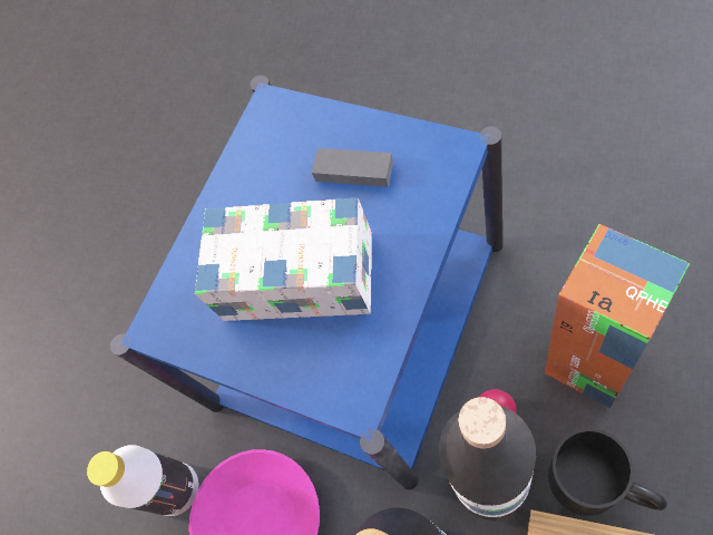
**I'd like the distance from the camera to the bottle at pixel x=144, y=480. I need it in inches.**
Approximately 26.5 in

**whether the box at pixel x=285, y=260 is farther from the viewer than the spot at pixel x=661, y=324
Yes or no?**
No

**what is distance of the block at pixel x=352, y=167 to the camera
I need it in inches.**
Approximately 24.5 in

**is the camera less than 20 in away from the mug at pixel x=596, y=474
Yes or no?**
No

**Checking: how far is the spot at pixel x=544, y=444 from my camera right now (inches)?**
Approximately 28.6 in

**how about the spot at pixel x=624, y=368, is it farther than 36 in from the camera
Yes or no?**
No

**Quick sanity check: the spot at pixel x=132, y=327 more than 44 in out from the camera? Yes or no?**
No

